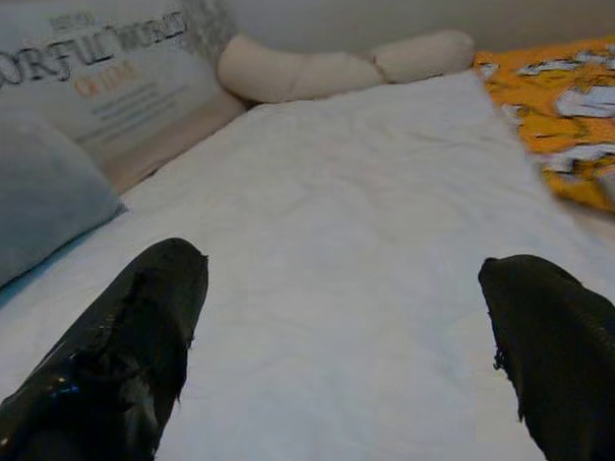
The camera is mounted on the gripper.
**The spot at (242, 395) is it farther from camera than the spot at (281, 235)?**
no

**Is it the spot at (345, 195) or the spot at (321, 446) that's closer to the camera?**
the spot at (321, 446)

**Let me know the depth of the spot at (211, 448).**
about 31.9cm

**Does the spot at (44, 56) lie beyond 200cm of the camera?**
no

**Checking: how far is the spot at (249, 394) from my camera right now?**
about 34.3cm

